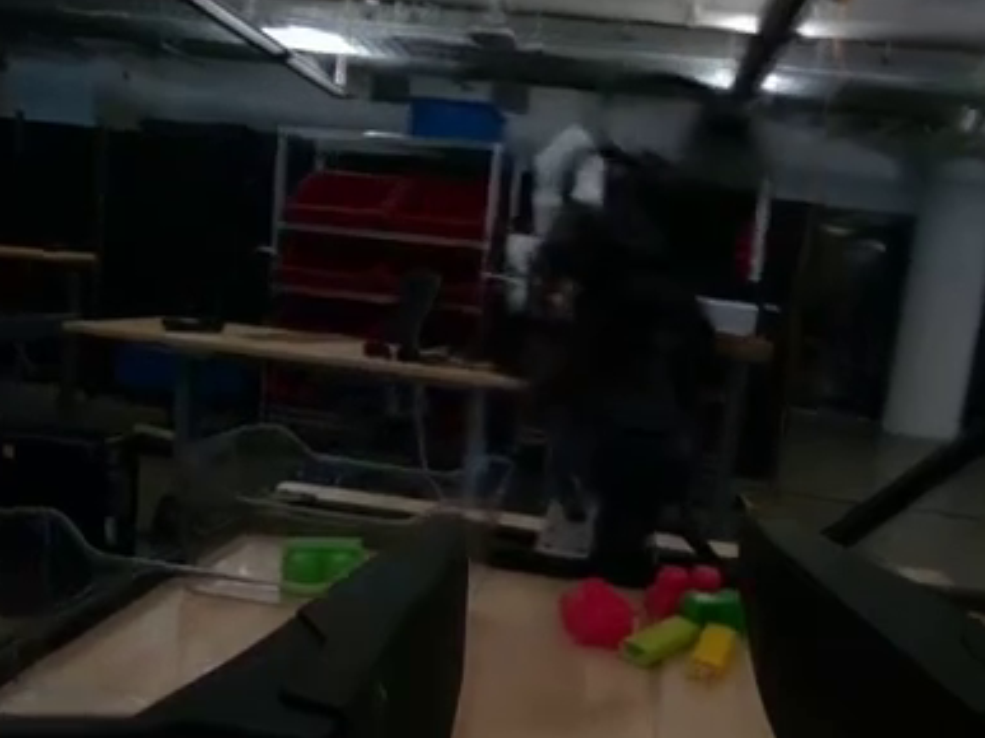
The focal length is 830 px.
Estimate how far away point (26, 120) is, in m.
4.059
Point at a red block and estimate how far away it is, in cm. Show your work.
Pixel: (596, 612)
Edge pixels: (570, 590), (619, 639)
Apparent span = √((619 − 570)² + (639 − 590)²) = 69 px
Physical span ≈ 5.5 cm
Distance from the camera = focal length × physical span / apparent span = 830 × 5.5 / 69 = 66.2 cm
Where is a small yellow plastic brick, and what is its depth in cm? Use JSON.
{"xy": [716, 645], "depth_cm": 62.3}
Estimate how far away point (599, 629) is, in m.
0.629
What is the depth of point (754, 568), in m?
0.100
